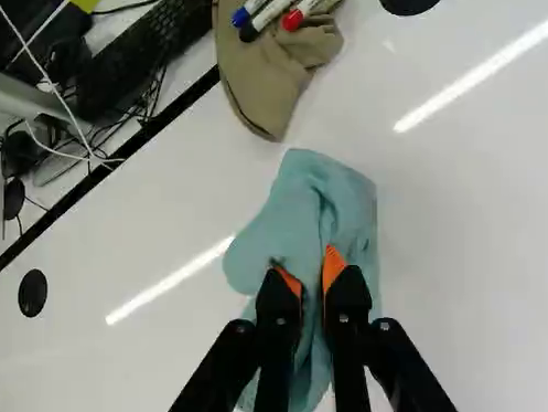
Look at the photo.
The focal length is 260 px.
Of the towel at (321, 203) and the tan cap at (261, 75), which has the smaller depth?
towel

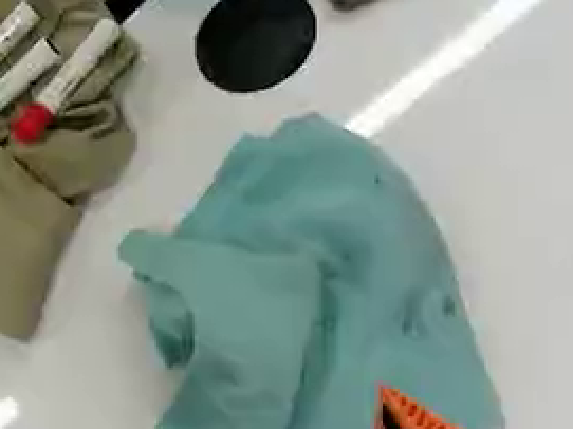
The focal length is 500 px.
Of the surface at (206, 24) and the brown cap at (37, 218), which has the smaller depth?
brown cap at (37, 218)

